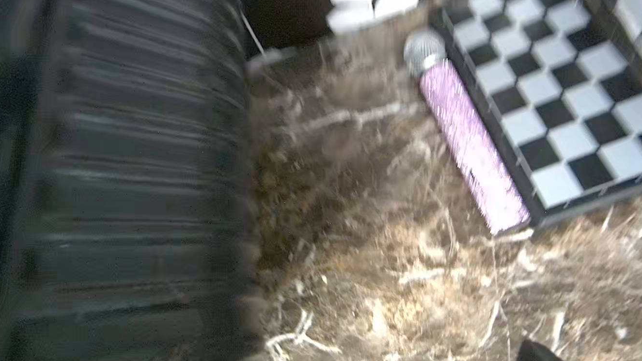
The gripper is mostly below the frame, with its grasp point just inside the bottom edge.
what is distance of the checkerboard seen at (561, 88) to the camera
Answer in inches.
Answer: 13.3in
how far is the purple glitter microphone seen at (466, 137) in front of gripper along the direction its pointing
Answer in inches.
Answer: 10.2in
Sideways, where's the purple glitter microphone seen at (466, 137) compared to the fingertips in inches?
Answer: Right 4.8in
Shift needed to aim at the checkerboard seen at (561, 88), excluding any forward motion in inches?
Answer: Right 8.7in, then up 0.4in
